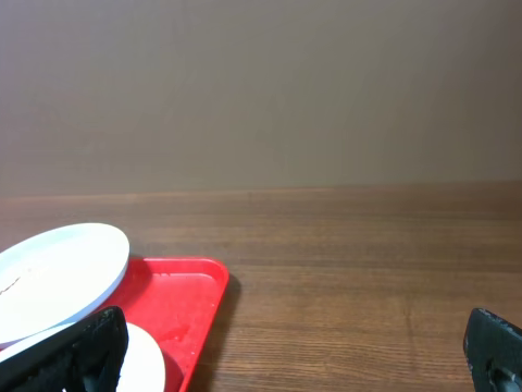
How far apart are the jaw tips and the tray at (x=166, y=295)? around 33.7 cm
How far must you still advance to be level with the pale mint-white round plate at (x=44, y=283)? around 25.7 cm
Give me the side offset to the pale mint-white round plate at (x=44, y=283), measured from the fingertips. left by 29.9 cm
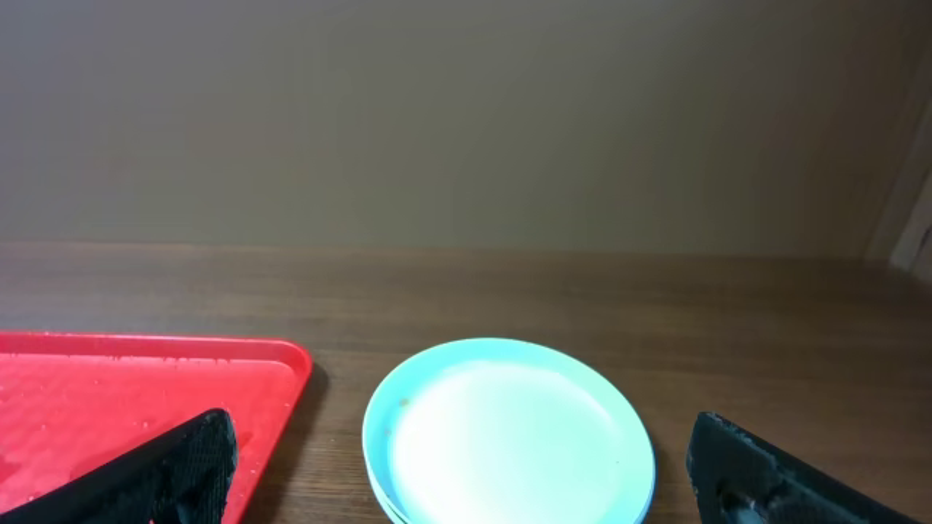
How far apart are the jaw tips and the tray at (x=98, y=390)? around 40.5 cm
How far must you still advance to be level with the pale mint-white round plate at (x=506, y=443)? around 17.0 cm
Give me the side offset to the pale mint-white round plate, measured from the fingertips. right by 2.9 cm
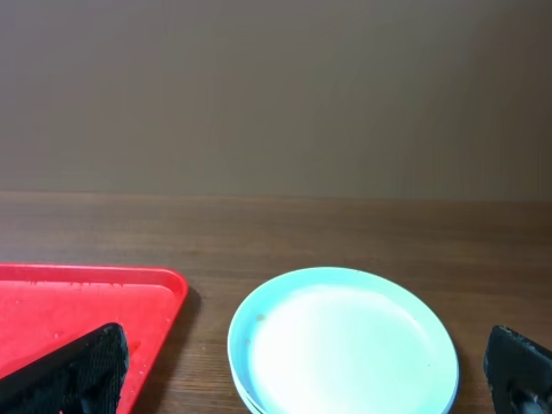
How far apart are the jaw tips and the pale mint-white round plate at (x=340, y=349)? around 24.8 cm
How far must you still advance to be level with the tray at (x=18, y=308)? around 22.0 cm
Give me the side offset to the tray at (x=18, y=308), measured from the fingertips. left by 29.0 cm
